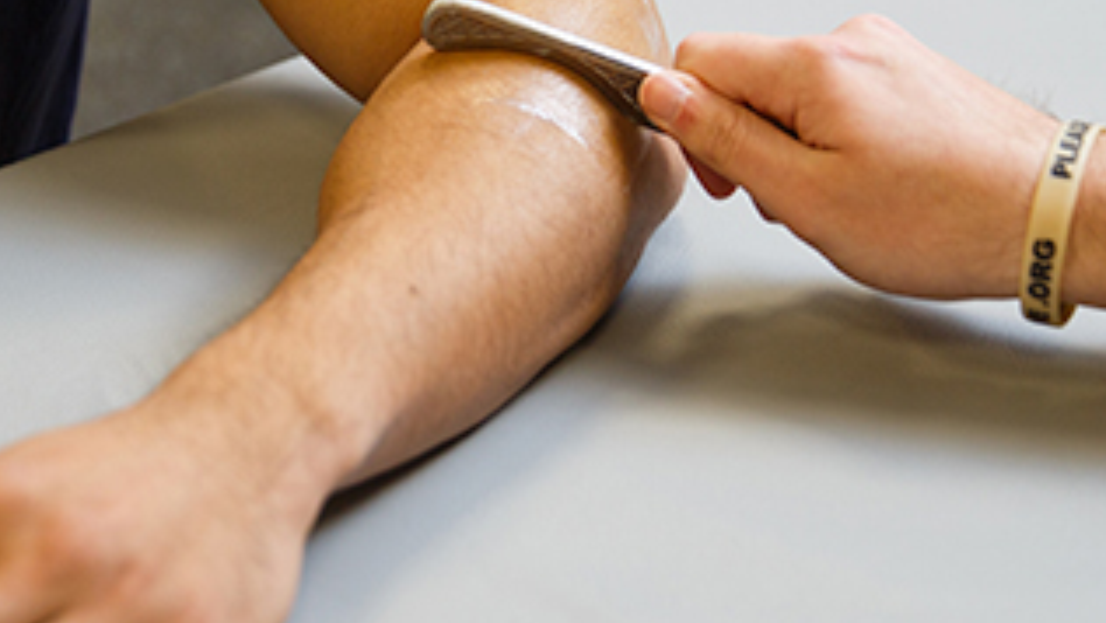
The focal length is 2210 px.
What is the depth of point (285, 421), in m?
0.59
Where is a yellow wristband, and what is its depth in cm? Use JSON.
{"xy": [1055, 225], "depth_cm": 67.1}
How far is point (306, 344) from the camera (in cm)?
61.6
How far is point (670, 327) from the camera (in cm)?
69.8
